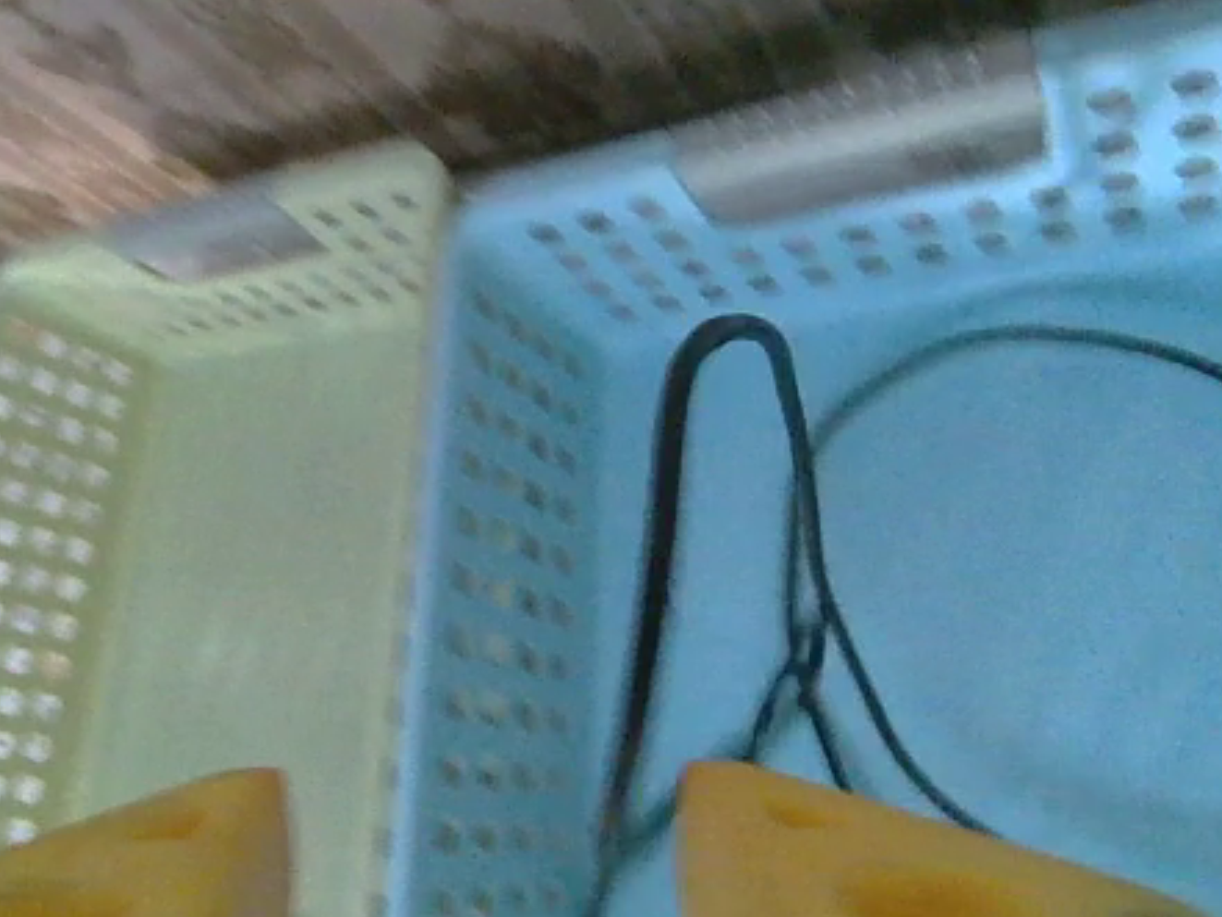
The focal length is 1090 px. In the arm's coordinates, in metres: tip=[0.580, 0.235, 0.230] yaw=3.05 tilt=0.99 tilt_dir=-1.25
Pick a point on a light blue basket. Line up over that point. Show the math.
Light blue basket: at (1090, 561)
Where the gripper would land: (941, 864)
Error right in the image ≈ 0.046 m
Error up in the image ≈ 0.065 m
Image right, in the arm's axes = (cos(yaw), sin(yaw)) = (cos(3.05), sin(3.05)) = (-0.996, 0.091)
Image up, in the arm's axes = (-sin(yaw), cos(yaw)) = (-0.091, -0.996)
Move = error right * image right + error up * image up = 0.046 * (-0.996, 0.091) + 0.065 * (-0.091, -0.996) = (-0.052, -0.061) m
Goal = tip + move = (0.580, 0.235) + (-0.052, -0.061) = (0.528, 0.174) m
Length of the move = sqrt((-0.052)^2 + (-0.061)^2) = 0.080 m
Lined up to begin with (within 0.02 m)? 0.080 >= 0.02, so no
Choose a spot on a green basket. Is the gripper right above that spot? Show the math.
Green basket: at (162, 594)
Where the gripper would land: (941, 864)
Error right in the image ≈ -0.264 m
Error up in the image ≈ 0.105 m
Image right, in the arm's axes = (cos(yaw), sin(yaw)) = (cos(3.05), sin(3.05)) = (-0.996, 0.091)
Image up, in the arm's axes = (-sin(yaw), cos(yaw)) = (-0.091, -0.996)
Move = error right * image right + error up * image up = -0.264 * (-0.996, 0.091) + 0.105 * (-0.091, -0.996) = (0.253, -0.129) m
Goal = tip + move = (0.580, 0.235) + (0.253, -0.129) = (0.833, 0.106) m
Length of the move = sqrt(0.253^2 + (-0.129)^2) = 0.284 m
Lined up (within 0.02 m)? 0.284 >= 0.02, so no
